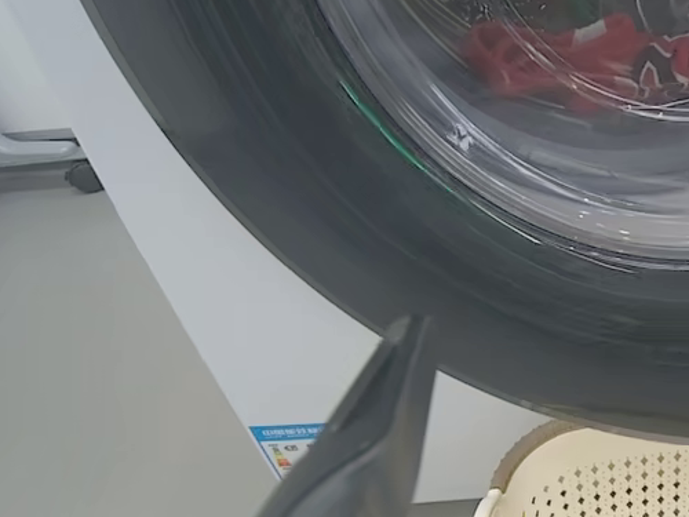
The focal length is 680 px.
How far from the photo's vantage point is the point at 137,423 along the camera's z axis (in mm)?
729

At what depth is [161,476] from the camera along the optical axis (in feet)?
2.179

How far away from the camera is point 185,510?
2.053 ft

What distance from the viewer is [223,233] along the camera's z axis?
0.401m

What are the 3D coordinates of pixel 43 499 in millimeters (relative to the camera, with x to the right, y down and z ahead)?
(-256, 213, 681)

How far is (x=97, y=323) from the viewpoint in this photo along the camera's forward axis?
0.886 meters

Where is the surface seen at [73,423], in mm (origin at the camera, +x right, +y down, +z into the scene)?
(-254, 162, 752)

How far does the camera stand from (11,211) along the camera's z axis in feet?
3.868

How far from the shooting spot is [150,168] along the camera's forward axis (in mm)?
384

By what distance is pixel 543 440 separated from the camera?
40.5cm

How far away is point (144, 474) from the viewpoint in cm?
67.1

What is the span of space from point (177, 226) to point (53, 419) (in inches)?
17.47

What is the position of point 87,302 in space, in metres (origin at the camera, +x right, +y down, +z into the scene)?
(-0.297, 0.054, 0.924)

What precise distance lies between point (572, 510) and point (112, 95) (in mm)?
371
